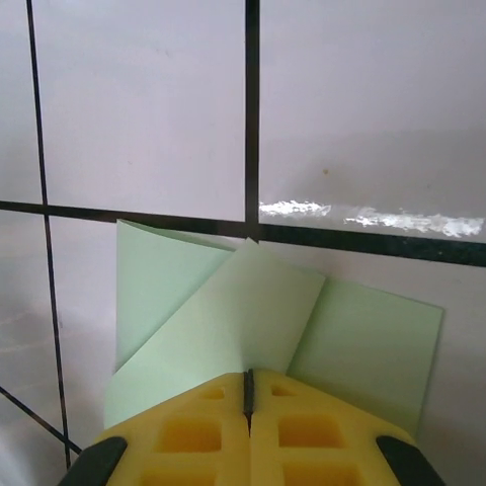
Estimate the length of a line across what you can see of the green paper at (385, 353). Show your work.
Actual span ≈ 2.5 cm
Edge pixels: (309, 322), (430, 372)
Span in the image = √((430 − 309)² + (372 − 322)²) = 131 px
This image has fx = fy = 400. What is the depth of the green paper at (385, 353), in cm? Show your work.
Depth = focal length × actual span / span in the image = 400 × 2.5 / 131 = 7.6 cm
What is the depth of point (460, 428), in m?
0.071
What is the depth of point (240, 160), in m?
0.093
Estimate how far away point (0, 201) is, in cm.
18.0
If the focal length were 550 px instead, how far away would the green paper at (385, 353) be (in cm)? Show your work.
Depth = focal length × actual span / span in the image = 550 × 2.5 / 131 = 10.5 cm
